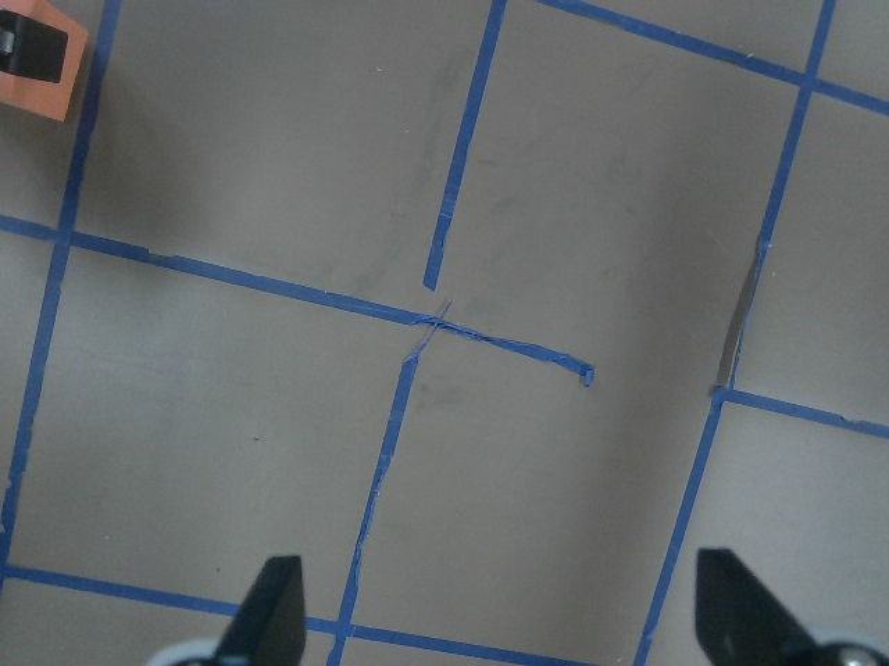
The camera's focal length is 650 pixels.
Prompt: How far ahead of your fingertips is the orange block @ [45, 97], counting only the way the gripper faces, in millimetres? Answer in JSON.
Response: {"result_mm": 241}

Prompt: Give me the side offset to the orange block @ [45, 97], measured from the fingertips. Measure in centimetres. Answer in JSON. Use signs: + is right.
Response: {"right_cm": -25.2}

